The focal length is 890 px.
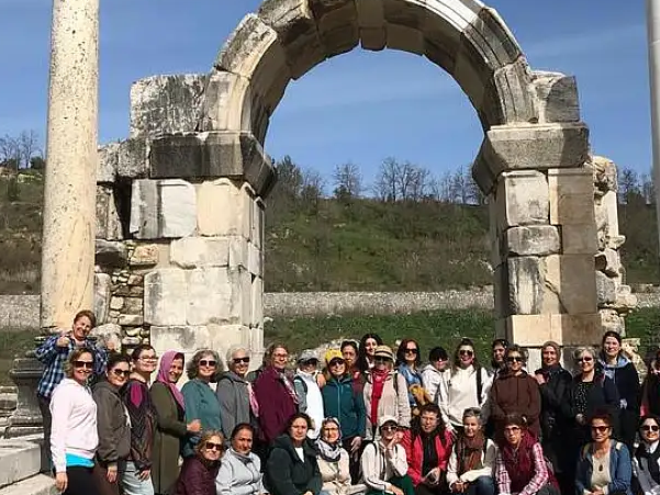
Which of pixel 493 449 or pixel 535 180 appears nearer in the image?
pixel 493 449

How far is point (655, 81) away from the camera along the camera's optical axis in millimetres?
12383

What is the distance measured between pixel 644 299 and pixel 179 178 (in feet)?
125

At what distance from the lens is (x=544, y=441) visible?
688 centimetres

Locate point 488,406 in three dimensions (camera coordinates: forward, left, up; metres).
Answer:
(6.94, -1.25, -1.25)

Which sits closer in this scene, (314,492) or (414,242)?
(314,492)

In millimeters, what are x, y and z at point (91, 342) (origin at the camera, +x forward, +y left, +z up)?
(6725, 1742, -698)

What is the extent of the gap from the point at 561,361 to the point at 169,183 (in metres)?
4.03

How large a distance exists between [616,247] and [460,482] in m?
3.75

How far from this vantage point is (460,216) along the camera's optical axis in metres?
58.4

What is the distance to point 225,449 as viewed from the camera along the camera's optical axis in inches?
246

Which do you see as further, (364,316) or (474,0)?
(364,316)

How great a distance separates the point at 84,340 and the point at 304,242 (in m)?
45.2

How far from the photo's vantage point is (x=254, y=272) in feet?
31.1

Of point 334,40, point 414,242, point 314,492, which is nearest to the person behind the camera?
point 314,492

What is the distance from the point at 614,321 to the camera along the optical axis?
829 cm

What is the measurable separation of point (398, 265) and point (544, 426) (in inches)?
1696

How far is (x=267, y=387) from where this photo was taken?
22.3 ft

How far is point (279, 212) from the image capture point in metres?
56.6

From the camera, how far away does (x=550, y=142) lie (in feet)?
26.5

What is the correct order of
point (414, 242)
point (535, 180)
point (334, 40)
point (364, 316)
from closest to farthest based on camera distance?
point (535, 180)
point (334, 40)
point (364, 316)
point (414, 242)

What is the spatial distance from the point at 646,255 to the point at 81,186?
44925 millimetres

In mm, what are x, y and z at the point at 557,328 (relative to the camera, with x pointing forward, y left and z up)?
(7957, -2071, -742)
